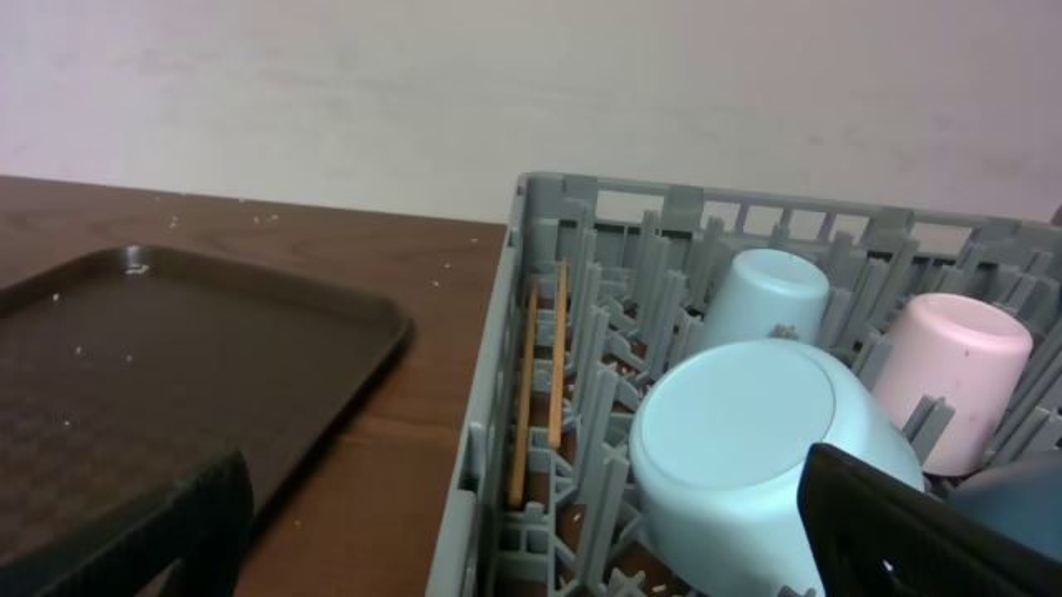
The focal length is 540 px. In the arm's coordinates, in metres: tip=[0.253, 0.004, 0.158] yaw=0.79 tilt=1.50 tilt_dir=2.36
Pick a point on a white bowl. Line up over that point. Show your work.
White bowl: at (764, 456)
Where the gripper would land: below the image
Gap right in the image ≈ 0.094 m
Gap up in the image ≈ 0.084 m
Image right, in the arm's axes = (cos(yaw), sin(yaw)) = (cos(0.79), sin(0.79)) = (0.704, 0.710)
Image up, in the arm's axes = (-sin(yaw), cos(yaw)) = (-0.710, 0.704)
Move = gap right × image right + gap up × image up = 0.094 × (0.704, 0.710) + 0.084 × (-0.710, 0.704) = (0.007, 0.126) m
Target = tip + move = (0.253, 0.004) + (0.007, 0.126) = (0.260, 0.130) m
Distance to move = √(0.007² + 0.126²) = 0.126 m
Lined up to begin with (within 0.02 m)? 0.126 ≥ 0.02, so no
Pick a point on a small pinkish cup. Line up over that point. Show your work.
Small pinkish cup: at (973, 373)
Where the gripper would land: below the image
Gap right in the image ≈ 0.235 m
Gap up in the image ≈ 0.159 m
Image right, in the arm's axes = (cos(yaw), sin(yaw)) = (cos(0.79), sin(0.79)) = (0.704, 0.710)
Image up, in the arm's axes = (-sin(yaw), cos(yaw)) = (-0.710, 0.704)
Move = gap right × image right + gap up × image up = 0.235 × (0.704, 0.710) + 0.159 × (-0.710, 0.704) = (0.053, 0.279) m
Target = tip + move = (0.253, 0.004) + (0.053, 0.279) = (0.306, 0.283) m
Distance to move = √(0.053² + 0.279²) = 0.284 m
Lined up to begin with (within 0.02 m)? 0.284 ≥ 0.02, so no
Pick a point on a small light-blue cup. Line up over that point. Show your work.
Small light-blue cup: at (767, 299)
Where the gripper would land: below the image
Gap right in the image ≈ 0.140 m
Gap up in the image ≈ 0.205 m
Image right, in the arm's axes = (cos(yaw), sin(yaw)) = (cos(0.79), sin(0.79)) = (0.704, 0.710)
Image up, in the arm's axes = (-sin(yaw), cos(yaw)) = (-0.710, 0.704)
Move = gap right × image right + gap up × image up = 0.140 × (0.704, 0.710) + 0.205 × (-0.710, 0.704) = (-0.047, 0.244) m
Target = tip + move = (0.253, 0.004) + (-0.047, 0.244) = (0.206, 0.248) m
Distance to move = √((-0.047)² + 0.244²) = 0.248 m
Lined up to begin with (within 0.02 m)? 0.248 ≥ 0.02, so no
